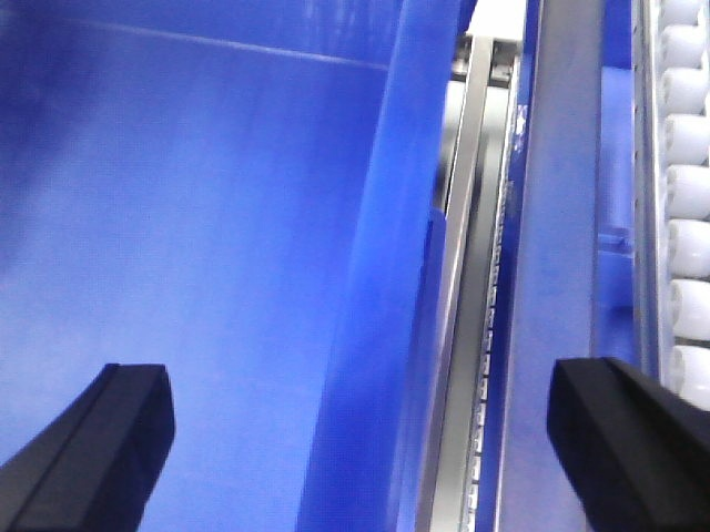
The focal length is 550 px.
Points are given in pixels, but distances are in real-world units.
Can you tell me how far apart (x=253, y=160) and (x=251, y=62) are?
0.219ft

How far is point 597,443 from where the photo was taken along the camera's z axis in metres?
0.092

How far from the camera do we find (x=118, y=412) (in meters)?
0.095

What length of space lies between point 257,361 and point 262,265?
0.050 m

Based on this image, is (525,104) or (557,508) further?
(525,104)

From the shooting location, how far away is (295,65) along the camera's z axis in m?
0.331

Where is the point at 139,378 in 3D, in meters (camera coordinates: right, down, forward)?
(-0.041, 0.025, 0.104)

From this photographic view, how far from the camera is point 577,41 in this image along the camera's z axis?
31.3 cm

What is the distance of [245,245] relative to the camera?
0.290 metres

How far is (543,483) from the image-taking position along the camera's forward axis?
8.64 inches

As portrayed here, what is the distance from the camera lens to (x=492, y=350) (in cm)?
27.8

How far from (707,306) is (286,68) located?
26.0 centimetres

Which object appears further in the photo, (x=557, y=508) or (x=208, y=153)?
(x=208, y=153)

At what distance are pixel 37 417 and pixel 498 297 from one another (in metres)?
0.223

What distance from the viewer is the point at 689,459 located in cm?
7.8

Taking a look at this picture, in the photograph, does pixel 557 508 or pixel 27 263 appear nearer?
pixel 557 508

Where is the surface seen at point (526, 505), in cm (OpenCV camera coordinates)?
(6.7, 10.1, 21.6)

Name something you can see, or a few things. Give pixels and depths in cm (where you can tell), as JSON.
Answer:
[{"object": "metal lane guide", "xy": [472, 278]}, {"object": "blue bin", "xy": [201, 222], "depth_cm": 29.6}, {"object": "white roller track", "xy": [688, 200], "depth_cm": 30.2}]
